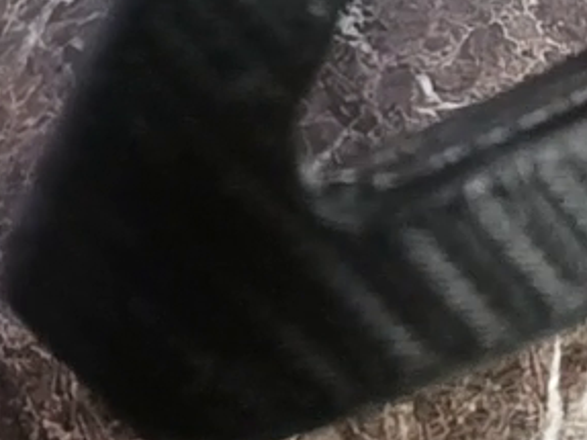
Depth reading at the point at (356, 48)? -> about 0.202 m
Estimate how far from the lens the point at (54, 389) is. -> about 0.140 m
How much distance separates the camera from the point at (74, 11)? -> about 0.207 m
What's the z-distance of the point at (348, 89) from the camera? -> about 0.192 m
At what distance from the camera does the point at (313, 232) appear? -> about 0.032 m
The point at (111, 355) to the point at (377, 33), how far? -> about 0.188 m
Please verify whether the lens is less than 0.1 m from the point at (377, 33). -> no
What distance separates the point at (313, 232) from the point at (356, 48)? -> about 0.178 m
